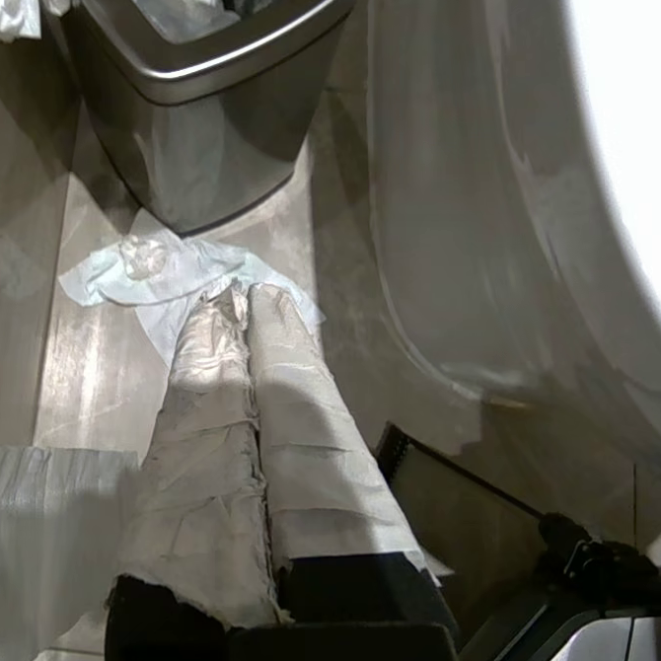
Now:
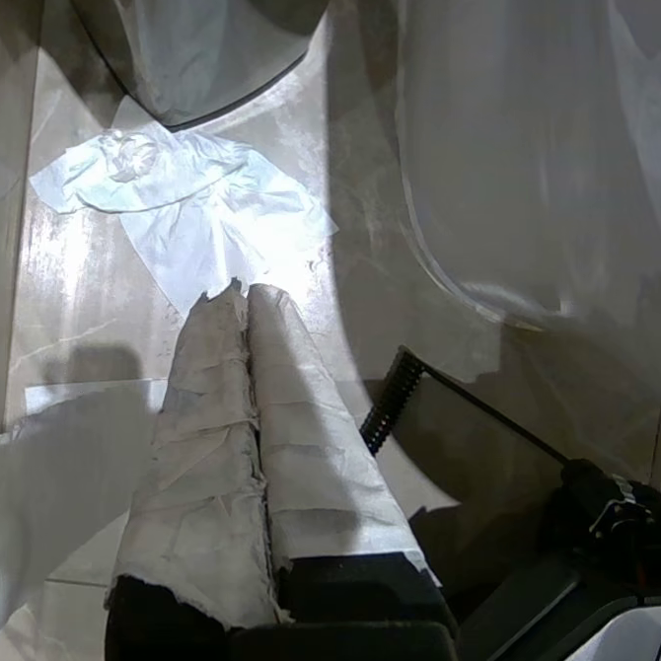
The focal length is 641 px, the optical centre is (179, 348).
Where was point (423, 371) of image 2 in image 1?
[409, 443]
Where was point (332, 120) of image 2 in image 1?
[317, 228]
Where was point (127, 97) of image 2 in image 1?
[143, 209]
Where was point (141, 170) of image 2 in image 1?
[154, 269]
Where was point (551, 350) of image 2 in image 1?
[526, 424]
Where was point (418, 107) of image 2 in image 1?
[387, 215]
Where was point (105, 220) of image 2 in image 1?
[122, 312]
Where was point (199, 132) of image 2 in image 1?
[204, 239]
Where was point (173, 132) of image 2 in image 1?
[181, 238]
